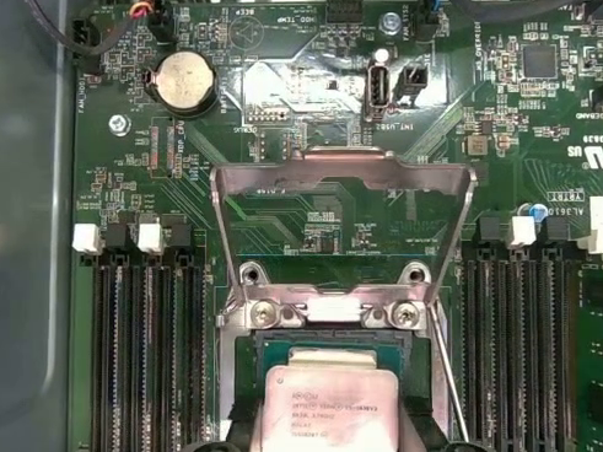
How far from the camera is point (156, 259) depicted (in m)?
0.161

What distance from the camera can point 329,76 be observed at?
0.169 meters

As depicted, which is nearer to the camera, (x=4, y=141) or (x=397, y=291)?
(x=4, y=141)

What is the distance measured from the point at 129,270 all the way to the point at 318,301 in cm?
6.4

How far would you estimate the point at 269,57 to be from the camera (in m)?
0.170

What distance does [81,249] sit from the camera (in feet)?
0.494

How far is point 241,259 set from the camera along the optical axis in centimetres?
16.6

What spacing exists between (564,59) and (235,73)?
11.5cm

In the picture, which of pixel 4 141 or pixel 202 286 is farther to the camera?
pixel 202 286

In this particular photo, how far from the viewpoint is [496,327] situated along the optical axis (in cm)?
16.1

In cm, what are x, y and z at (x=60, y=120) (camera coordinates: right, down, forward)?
(-8.2, -3.6, 16.5)

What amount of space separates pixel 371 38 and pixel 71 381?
0.156 metres

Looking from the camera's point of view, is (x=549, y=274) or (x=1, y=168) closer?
(x=1, y=168)

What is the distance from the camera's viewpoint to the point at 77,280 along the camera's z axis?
16.4 cm

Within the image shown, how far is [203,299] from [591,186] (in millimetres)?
137

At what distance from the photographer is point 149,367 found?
6.41 inches

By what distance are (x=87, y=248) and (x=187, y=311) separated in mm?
38

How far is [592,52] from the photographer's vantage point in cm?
16.8

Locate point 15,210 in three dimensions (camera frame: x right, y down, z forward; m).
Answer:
(-0.084, -0.005, 0.142)

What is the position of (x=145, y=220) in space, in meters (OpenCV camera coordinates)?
(-0.054, -0.002, 0.167)

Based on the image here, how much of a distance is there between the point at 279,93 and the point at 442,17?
63 mm
